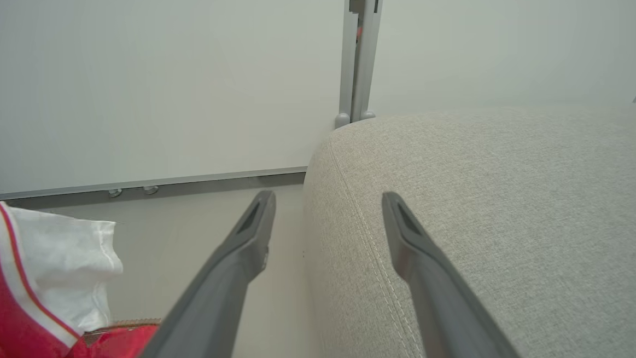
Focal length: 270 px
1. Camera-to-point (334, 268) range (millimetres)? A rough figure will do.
around 291 mm
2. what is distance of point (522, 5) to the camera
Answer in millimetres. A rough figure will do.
around 656 mm
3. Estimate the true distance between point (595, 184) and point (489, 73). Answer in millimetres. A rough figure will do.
around 597 mm
